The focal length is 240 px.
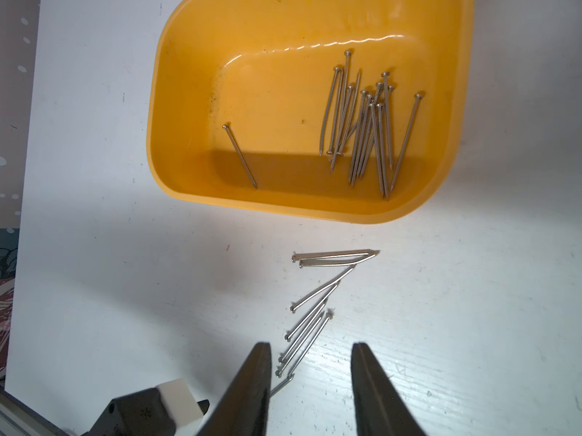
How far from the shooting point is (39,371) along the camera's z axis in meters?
0.409

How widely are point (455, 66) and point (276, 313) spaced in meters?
0.229

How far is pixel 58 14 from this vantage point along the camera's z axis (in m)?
0.418

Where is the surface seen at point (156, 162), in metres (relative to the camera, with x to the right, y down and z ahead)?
(-0.118, -0.046, 0.226)

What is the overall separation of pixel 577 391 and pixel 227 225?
303 mm

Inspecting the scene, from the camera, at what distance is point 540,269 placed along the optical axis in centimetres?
16.0

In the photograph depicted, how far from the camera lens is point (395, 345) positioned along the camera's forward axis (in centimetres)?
19.8

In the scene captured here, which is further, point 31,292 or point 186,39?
point 31,292

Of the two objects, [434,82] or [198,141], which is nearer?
[434,82]

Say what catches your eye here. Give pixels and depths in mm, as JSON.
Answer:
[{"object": "yellow-orange storage box", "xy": [178, 131], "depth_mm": 245}]

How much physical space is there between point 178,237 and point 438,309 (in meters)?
0.276

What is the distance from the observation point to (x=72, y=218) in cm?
38.6

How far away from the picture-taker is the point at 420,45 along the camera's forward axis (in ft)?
0.623

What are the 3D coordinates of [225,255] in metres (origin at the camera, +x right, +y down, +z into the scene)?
(-0.069, 0.038, 0.270)

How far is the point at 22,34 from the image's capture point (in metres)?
0.460

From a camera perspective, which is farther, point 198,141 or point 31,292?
point 31,292

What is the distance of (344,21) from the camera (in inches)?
7.78

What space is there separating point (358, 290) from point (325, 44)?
0.210 m
